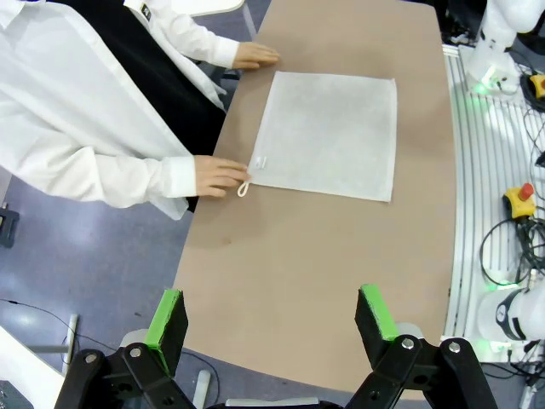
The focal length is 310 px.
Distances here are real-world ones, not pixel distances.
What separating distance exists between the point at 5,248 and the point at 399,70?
3191 millimetres

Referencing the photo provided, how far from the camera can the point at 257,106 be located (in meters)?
0.803

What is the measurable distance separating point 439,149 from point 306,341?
0.535m

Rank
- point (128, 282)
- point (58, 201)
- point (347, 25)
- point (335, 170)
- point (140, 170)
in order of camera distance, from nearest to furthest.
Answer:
point (140, 170), point (335, 170), point (347, 25), point (128, 282), point (58, 201)

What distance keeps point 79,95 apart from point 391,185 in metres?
0.669

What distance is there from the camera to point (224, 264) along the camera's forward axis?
67.4cm

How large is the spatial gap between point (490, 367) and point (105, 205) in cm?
254.2

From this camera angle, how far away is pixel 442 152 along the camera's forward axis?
2.155 feet

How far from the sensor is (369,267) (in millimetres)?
610

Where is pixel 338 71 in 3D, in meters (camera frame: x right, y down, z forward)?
(0.186, -0.388, 0.792)

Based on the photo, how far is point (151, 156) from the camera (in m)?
0.652

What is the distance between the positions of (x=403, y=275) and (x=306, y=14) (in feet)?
2.874

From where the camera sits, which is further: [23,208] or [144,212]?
[23,208]

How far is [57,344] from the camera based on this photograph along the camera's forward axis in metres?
1.652

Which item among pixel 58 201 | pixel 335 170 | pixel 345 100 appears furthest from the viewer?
pixel 58 201

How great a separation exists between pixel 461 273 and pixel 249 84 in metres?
0.780

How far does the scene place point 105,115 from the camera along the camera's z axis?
520 millimetres

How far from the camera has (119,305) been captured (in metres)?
1.663

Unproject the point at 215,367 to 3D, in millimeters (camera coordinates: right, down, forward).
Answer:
(-296, 830, 1466)

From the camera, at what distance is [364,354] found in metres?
0.553

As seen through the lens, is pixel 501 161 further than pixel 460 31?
No

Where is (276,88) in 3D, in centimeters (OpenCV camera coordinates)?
(1.2, -33.6, 81.0)

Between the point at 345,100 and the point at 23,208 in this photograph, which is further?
the point at 23,208
